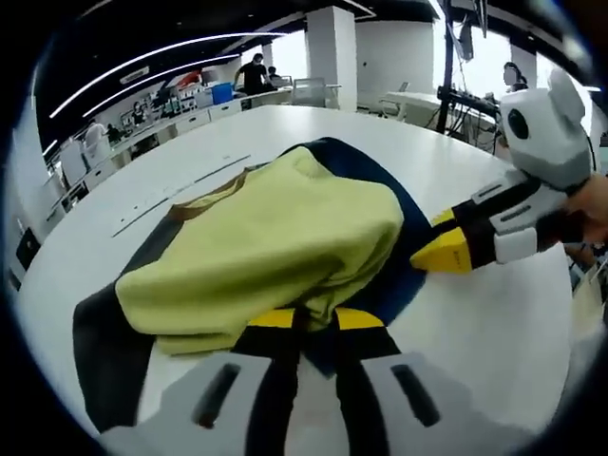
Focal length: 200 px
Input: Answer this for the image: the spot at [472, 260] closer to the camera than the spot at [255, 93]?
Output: Yes
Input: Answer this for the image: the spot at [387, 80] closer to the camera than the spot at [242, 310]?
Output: No
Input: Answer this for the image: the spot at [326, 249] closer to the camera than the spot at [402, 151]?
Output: Yes
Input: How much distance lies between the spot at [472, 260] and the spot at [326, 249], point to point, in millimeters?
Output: 95
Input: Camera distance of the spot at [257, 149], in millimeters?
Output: 359
